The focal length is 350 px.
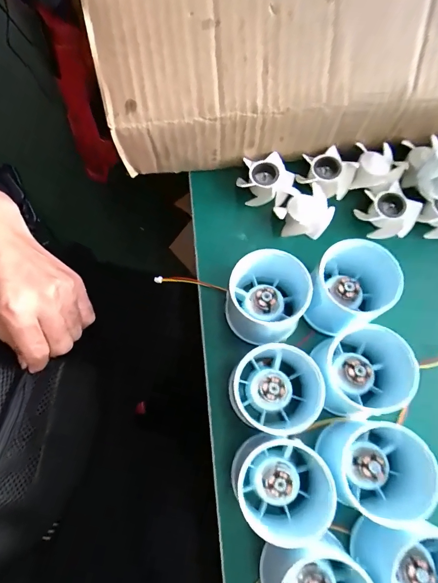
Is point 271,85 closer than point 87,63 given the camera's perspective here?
Yes

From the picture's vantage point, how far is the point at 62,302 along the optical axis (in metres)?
0.304

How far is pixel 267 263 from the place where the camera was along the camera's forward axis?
243mm

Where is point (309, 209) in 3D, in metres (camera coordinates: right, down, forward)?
(0.071, -0.064, 0.283)

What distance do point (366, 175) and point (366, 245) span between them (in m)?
0.094

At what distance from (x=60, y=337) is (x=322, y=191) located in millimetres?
252

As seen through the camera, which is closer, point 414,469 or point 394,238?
point 414,469

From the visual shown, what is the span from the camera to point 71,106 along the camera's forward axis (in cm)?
113.1

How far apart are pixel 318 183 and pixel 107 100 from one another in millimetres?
167

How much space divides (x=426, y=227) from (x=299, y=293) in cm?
12.9

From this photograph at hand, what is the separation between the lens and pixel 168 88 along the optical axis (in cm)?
24.7

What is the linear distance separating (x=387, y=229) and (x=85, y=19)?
0.258 m

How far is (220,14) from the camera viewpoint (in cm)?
22.8

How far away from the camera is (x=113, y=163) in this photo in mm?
1177

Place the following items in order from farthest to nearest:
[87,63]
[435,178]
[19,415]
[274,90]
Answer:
[87,63] > [19,415] > [435,178] > [274,90]

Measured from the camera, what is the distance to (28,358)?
11.62 inches

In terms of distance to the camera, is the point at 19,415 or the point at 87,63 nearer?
the point at 19,415

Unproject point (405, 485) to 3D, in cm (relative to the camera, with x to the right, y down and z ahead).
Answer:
(11.7, 12.2, 21.8)

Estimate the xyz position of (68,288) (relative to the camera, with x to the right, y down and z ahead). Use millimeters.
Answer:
(-135, -2, 311)

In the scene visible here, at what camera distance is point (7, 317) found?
0.894 feet

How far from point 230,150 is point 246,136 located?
0.018 metres

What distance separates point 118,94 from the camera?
0.243 meters

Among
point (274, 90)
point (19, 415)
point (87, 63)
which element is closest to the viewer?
point (274, 90)
